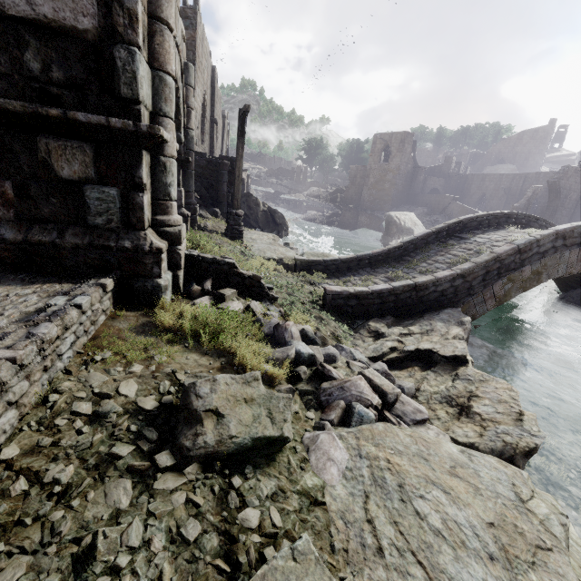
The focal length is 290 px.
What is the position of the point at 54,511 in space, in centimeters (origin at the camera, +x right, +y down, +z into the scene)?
(-166, 156, 205)

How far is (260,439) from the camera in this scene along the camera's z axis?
9.32 feet

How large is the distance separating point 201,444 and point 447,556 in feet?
7.56

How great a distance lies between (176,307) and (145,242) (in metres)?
1.16

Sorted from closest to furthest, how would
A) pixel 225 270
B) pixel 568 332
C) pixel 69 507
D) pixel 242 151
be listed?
1. pixel 69 507
2. pixel 225 270
3. pixel 242 151
4. pixel 568 332

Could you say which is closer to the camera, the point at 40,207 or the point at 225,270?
the point at 40,207

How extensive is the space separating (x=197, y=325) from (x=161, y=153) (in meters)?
3.05

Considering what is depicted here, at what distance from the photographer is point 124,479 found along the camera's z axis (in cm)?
234

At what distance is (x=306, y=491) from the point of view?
2.82 m

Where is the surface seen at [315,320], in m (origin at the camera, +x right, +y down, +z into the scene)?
(0.64, 0.76, 7.46)

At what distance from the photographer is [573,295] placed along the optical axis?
45.6 feet

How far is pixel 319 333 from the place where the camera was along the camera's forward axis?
20.2ft

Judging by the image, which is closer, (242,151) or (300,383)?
(300,383)

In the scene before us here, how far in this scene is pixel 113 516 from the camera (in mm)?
2115

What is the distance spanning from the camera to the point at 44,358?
2.85 m

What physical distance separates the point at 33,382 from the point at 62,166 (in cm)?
315

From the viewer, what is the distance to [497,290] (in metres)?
9.58

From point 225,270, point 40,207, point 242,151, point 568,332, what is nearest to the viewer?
point 40,207

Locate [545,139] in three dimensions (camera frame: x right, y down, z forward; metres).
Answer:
(55.50, -32.94, 63.31)

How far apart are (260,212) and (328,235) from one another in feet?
43.4

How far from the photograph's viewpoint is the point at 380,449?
137 inches

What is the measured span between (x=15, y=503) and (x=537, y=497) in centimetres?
483

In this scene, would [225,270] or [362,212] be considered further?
[362,212]
